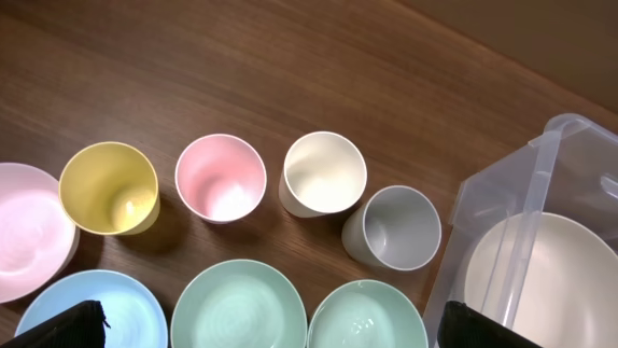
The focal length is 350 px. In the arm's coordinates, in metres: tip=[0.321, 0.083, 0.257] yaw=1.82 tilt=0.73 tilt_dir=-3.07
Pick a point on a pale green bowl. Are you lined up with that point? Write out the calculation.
Pale green bowl: pixel (238, 323)
Going straight down, the gripper lands at: (230, 296)
Gap right in the image ≈ 0.009 m
Gap up in the image ≈ -0.027 m
Image right, in the arm's axes = (cos(yaw), sin(yaw)) = (cos(1.82), sin(1.82)) = (-0.247, 0.969)
Image up, in the arm's axes = (-sin(yaw), cos(yaw)) = (-0.969, -0.247)
Move = gap right × image right + gap up × image up = 0.009 × (-0.247, 0.969) + (-0.027) × (-0.969, -0.247) = (0.024, 0.015) m
Target = tip + move = (0.321, 0.083) + (0.024, 0.015) = (0.345, 0.098) m
Length of the move = √(0.024² + 0.015²) = 0.028 m
Lined up (within 0.02 m)? 0.028 ≥ 0.02, so no
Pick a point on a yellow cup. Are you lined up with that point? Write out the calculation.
Yellow cup: pixel (109, 182)
Going straight down, the gripper lands at: (230, 296)
Gap right in the image ≈ -0.123 m
Gap up in the image ≈ 0.106 m
Image right, in the arm's axes = (cos(yaw), sin(yaw)) = (cos(1.82), sin(1.82)) = (-0.247, 0.969)
Image up, in the arm's axes = (-sin(yaw), cos(yaw)) = (-0.969, -0.247)
Move = gap right × image right + gap up × image up = -0.123 × (-0.247, 0.969) + 0.106 × (-0.969, -0.247) = (-0.072, -0.145) m
Target = tip + move = (0.321, 0.083) + (-0.072, -0.145) = (0.249, -0.062) m
Length of the move = √((-0.072)² + (-0.145)²) = 0.162 m
Lined up (within 0.02 m)? 0.162 ≥ 0.02, so no
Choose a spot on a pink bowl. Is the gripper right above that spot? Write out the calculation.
Pink bowl: pixel (4, 236)
Going straight down, the gripper lands at: (230, 296)
Gap right in the image ≈ -0.219 m
Gap up in the image ≈ 0.054 m
Image right, in the arm's axes = (cos(yaw), sin(yaw)) = (cos(1.82), sin(1.82)) = (-0.247, 0.969)
Image up, in the arm's axes = (-sin(yaw), cos(yaw)) = (-0.969, -0.247)
Move = gap right × image right + gap up × image up = -0.219 × (-0.247, 0.969) + 0.054 × (-0.969, -0.247) = (0.002, -0.226) m
Target = tip + move = (0.321, 0.083) + (0.002, -0.226) = (0.323, -0.143) m
Length of the move = √(0.002² + (-0.226)²) = 0.226 m
Lined up (within 0.02 m)? 0.226 ≥ 0.02, so no
